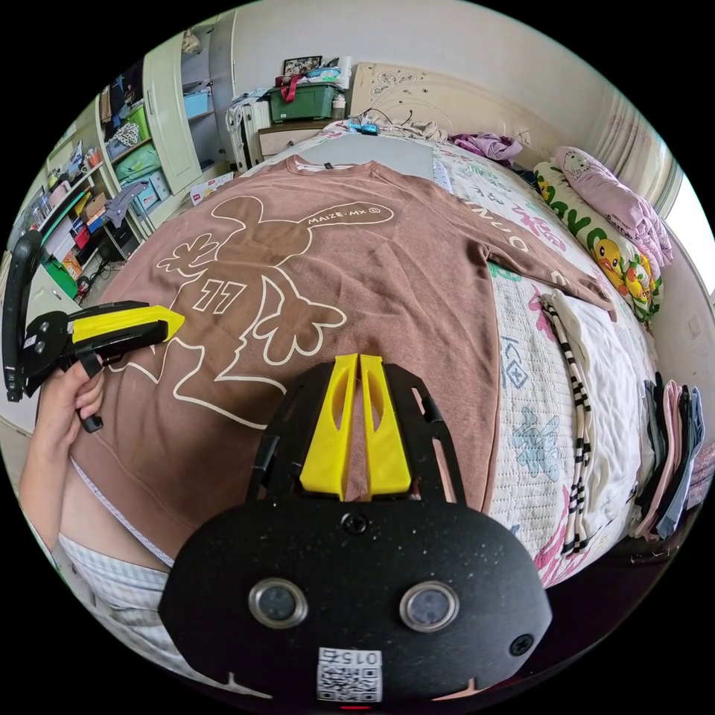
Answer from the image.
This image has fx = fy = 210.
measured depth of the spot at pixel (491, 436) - 21.6 cm
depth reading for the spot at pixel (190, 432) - 18.0 cm
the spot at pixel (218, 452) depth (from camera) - 17.8 cm
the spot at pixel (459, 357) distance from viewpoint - 25.2 cm
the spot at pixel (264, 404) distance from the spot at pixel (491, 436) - 26.5 cm
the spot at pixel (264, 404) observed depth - 20.3 cm
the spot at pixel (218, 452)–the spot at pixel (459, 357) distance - 30.3 cm
